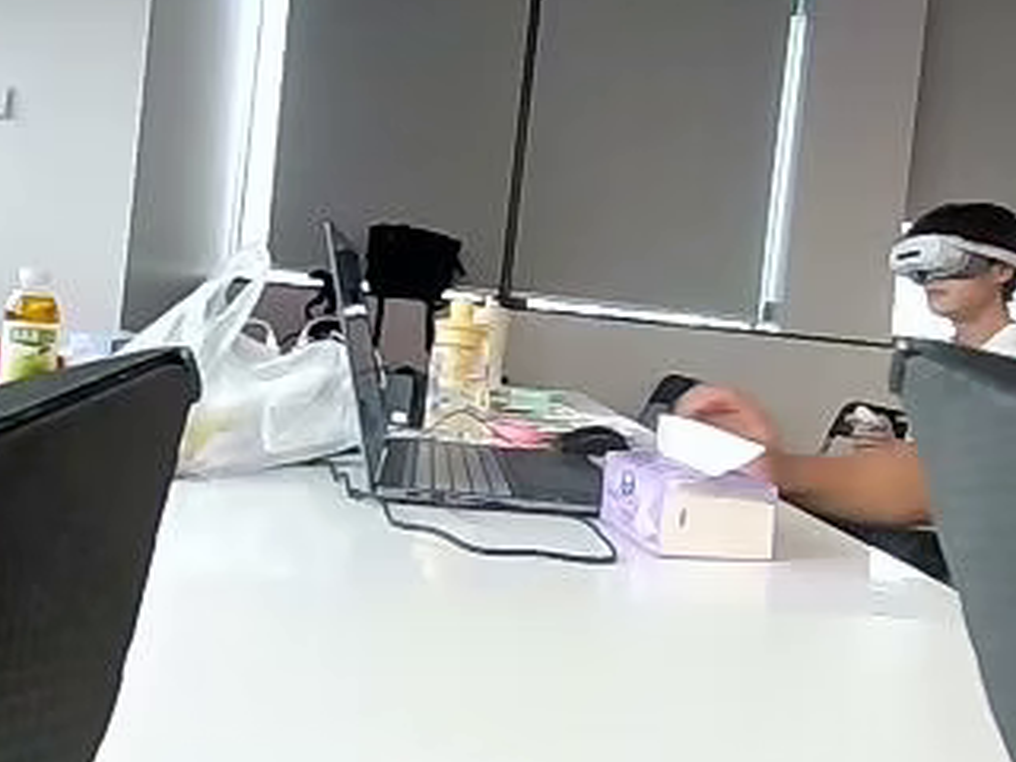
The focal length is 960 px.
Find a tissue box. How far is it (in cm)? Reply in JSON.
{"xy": [677, 509], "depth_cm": 70.3}
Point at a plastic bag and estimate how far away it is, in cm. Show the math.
Pixel: (277, 404)
Endpoints: (206, 280), (284, 461)
Apparent size = √((284 - 206)² + (461 - 280)²) = 197 px
Real size ≈ 17.9 cm
Depth = focal length × real size / apparent size = 960 × 17.9 / 197 = 87.2 cm
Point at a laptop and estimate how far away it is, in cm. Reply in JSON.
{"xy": [531, 490], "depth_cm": 88.4}
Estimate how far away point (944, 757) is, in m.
0.398
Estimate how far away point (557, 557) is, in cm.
67.4
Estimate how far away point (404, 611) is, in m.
0.526
